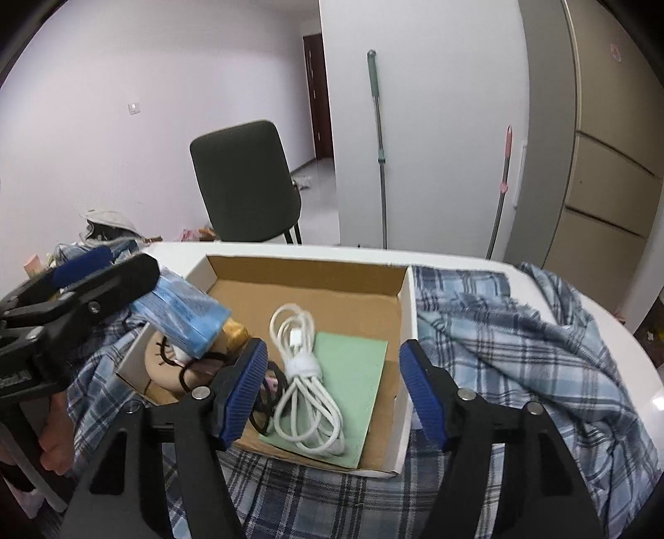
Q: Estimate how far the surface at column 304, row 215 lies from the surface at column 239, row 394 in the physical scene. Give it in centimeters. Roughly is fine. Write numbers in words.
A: Two hundred thirty-five centimetres.
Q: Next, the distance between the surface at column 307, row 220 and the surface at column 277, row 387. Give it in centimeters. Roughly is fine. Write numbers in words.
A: Two hundred eighteen centimetres.
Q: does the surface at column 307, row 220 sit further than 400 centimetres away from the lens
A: No.
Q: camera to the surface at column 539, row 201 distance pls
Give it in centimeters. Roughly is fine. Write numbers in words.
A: Seventy-three centimetres.
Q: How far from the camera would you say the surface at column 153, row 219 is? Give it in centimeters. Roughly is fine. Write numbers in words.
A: One hundred fifty centimetres.
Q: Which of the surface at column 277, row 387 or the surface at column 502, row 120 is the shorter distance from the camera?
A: The surface at column 277, row 387.
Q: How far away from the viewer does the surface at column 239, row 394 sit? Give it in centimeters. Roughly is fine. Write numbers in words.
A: Eight centimetres.
